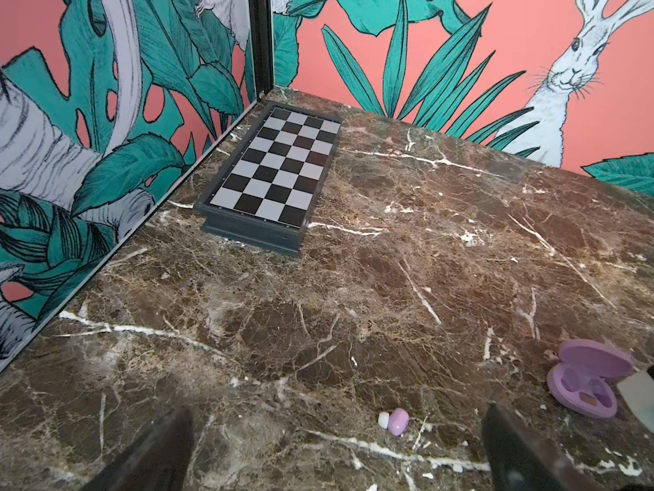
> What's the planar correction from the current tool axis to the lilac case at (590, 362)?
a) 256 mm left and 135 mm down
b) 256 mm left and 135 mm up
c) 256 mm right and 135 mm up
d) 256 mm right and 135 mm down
d
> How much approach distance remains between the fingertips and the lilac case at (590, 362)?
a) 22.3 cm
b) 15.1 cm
b
